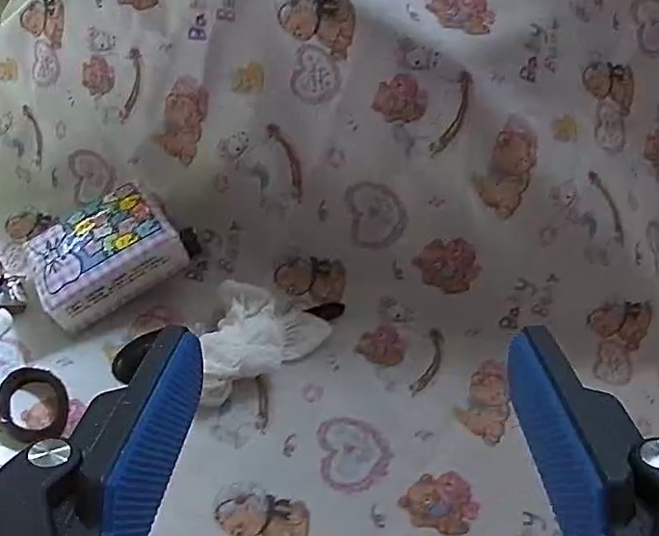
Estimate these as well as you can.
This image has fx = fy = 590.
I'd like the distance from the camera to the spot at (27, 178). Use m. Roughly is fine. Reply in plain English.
Measured from the camera, the spot at (27, 178) is 0.34 m away.

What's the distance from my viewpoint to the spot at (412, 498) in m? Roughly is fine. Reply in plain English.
The depth of the spot at (412, 498) is 0.24 m.

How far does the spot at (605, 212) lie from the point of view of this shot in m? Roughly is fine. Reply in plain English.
From where the picture was taken, the spot at (605, 212) is about 0.27 m away.

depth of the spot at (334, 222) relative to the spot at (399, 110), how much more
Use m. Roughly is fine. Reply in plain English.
Measured from the camera, the spot at (334, 222) sits behind the spot at (399, 110) by 0.04 m.

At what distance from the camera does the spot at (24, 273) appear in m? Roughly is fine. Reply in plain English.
Along the camera's viewing axis, the spot at (24, 273) is 0.30 m out.

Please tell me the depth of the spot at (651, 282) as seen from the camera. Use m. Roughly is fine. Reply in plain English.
From the lens, the spot at (651, 282) is about 0.28 m away.

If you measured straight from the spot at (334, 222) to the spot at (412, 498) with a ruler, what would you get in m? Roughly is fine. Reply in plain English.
The spot at (334, 222) and the spot at (412, 498) are 0.14 m apart.

